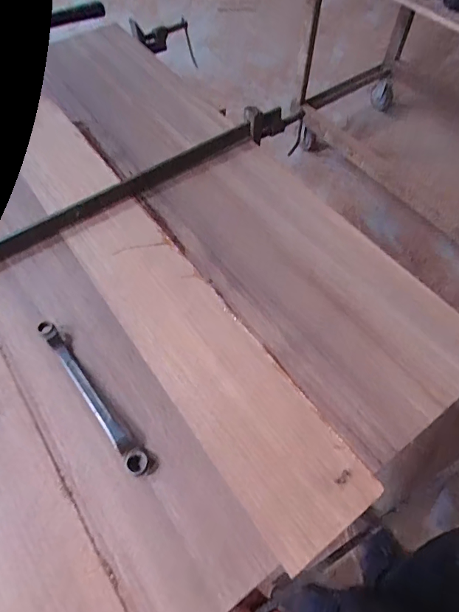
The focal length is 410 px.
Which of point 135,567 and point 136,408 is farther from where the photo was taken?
point 136,408

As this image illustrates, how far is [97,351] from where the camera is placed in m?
0.449

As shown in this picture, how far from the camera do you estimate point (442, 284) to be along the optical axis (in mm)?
1464

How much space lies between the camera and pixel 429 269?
4.841 ft

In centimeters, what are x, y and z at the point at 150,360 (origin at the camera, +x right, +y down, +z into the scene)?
(-8.6, 5.9, 44.5)

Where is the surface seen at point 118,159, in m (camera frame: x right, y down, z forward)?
(-0.159, -0.210, 0.592)

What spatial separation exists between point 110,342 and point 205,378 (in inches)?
4.51

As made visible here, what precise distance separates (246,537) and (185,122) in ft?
1.853

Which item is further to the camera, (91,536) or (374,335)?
(374,335)

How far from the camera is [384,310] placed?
1.554 feet

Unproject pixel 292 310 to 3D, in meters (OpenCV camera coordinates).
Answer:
(0.072, 0.005, 0.473)

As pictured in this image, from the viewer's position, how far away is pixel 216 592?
345 mm

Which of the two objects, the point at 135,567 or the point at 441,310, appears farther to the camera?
the point at 441,310

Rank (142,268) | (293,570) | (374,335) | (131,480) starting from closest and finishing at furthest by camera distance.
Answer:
(293,570) → (131,480) → (374,335) → (142,268)

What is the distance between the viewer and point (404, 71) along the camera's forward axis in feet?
5.740

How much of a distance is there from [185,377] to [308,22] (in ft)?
4.447

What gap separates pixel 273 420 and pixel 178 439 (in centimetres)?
9.5

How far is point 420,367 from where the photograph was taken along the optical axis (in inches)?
17.19

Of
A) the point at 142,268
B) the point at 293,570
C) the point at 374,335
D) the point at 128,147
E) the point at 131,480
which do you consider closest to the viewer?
the point at 293,570

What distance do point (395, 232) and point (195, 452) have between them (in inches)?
49.67

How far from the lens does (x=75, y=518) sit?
0.370 metres

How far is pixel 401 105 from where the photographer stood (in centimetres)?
179.4

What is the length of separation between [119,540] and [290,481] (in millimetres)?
160
